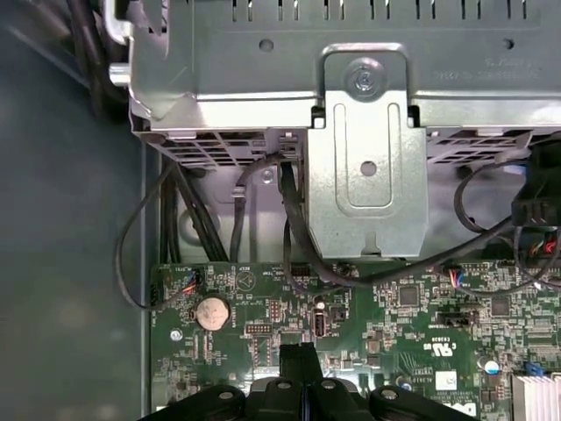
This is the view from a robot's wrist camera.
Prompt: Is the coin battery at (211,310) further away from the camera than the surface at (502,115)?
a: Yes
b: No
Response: a: Yes

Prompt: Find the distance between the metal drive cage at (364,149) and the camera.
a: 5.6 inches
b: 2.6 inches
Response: a: 5.6 inches

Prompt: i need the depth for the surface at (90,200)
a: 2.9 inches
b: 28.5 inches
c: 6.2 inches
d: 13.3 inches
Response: c: 6.2 inches

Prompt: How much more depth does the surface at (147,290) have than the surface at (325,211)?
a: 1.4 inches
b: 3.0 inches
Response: b: 3.0 inches

